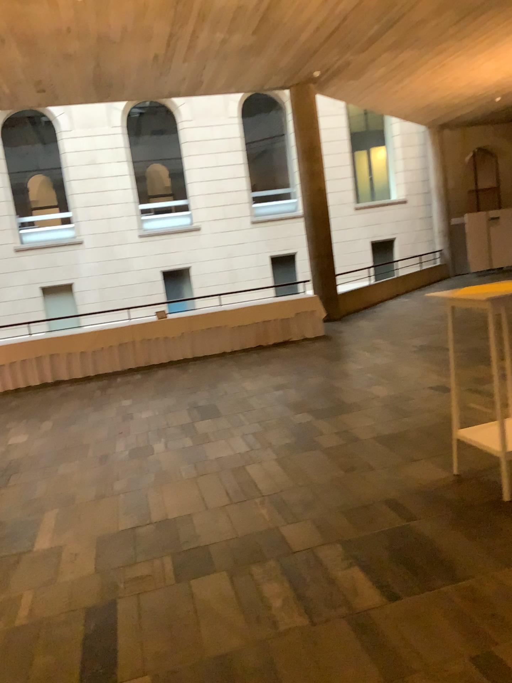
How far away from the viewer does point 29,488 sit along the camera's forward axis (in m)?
4.35

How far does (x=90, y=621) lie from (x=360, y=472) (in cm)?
194

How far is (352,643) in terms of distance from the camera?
87.3 inches

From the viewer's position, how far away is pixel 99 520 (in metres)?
3.63

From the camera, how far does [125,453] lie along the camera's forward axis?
16.0 feet

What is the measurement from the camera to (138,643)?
2404mm

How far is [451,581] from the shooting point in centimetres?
251

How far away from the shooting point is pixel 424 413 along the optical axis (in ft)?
15.5

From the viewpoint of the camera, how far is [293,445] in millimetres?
4504

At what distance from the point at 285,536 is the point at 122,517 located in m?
1.14

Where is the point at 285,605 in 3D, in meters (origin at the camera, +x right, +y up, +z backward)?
(0.14, -1.20, -2.51)

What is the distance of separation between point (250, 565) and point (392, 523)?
2.67 feet

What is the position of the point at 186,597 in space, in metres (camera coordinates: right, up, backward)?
(-0.32, -1.24, -2.66)

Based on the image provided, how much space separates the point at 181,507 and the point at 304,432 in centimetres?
145

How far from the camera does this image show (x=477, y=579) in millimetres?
2496

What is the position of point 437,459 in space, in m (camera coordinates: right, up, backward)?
(1.24, -0.85, -3.84)
